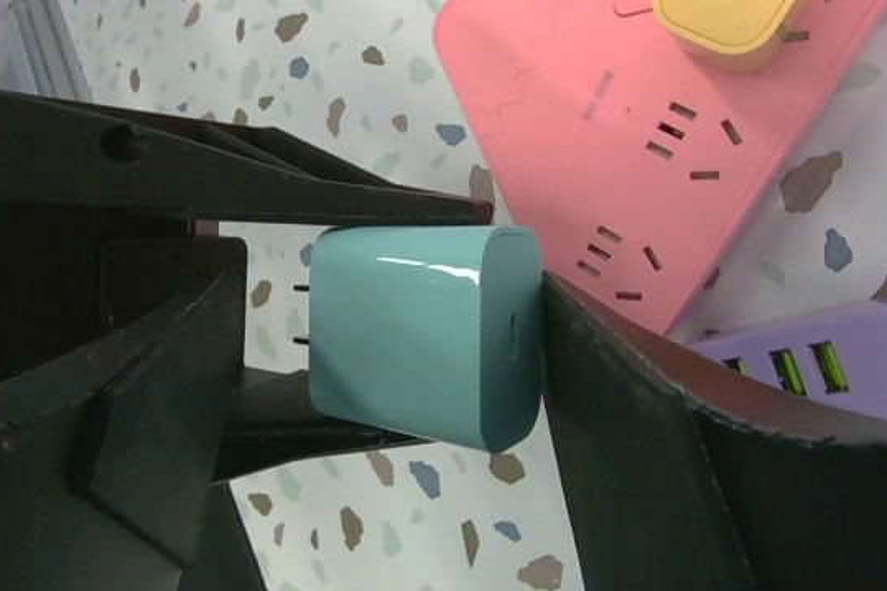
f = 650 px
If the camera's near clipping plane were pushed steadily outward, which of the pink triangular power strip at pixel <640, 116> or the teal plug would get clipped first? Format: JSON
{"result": "the teal plug"}
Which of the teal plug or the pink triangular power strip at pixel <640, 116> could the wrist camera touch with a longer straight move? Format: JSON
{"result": "the pink triangular power strip"}
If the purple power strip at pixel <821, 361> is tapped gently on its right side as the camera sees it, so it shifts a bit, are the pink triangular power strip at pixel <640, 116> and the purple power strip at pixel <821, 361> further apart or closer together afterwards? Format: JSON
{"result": "closer together"}
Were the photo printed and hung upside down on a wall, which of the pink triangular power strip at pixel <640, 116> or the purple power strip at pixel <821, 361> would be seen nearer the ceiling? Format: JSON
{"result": "the purple power strip"}
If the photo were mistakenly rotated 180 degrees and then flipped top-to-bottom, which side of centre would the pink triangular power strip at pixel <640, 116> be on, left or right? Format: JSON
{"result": "left"}
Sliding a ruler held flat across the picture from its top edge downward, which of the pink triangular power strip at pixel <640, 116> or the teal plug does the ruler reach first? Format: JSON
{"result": "the pink triangular power strip"}
